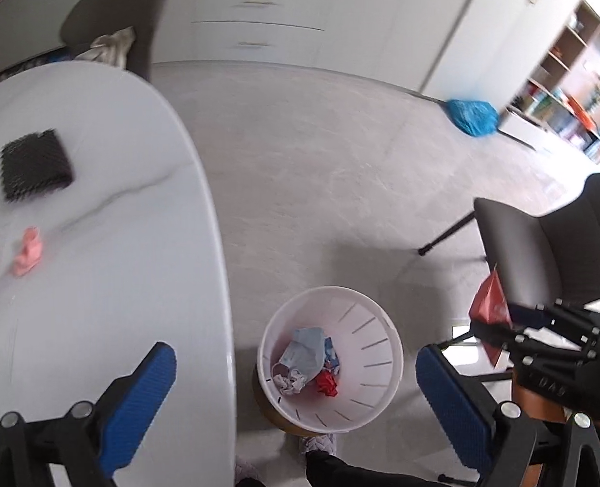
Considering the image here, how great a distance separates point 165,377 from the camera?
94 mm

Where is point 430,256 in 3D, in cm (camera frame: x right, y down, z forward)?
(58.9, 5.2, 125.5)

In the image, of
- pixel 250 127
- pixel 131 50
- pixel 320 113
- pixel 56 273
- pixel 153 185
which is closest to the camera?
pixel 56 273

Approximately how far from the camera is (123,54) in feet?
1.967

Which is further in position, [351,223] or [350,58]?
[350,58]

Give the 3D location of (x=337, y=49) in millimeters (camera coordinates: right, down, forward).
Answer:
(243, -1251, 1608)

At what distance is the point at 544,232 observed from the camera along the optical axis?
872 millimetres

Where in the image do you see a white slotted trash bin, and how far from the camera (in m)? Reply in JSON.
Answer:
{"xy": [378, 340], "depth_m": 0.547}

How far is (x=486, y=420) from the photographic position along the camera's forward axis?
0.058 meters

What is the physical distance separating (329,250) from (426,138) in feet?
3.613

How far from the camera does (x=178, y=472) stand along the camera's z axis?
177mm

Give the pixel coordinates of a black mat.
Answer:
[35,164]

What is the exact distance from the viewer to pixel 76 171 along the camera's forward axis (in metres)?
0.289

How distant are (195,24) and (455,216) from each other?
1.878m

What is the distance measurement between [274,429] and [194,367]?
777 mm

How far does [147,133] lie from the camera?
0.332m

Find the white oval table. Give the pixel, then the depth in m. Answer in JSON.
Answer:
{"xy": [108, 268], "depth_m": 0.246}

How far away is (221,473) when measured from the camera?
0.185 meters

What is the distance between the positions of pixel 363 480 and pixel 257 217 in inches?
38.81

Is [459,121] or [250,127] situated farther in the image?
[459,121]

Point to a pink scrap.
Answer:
(28, 256)
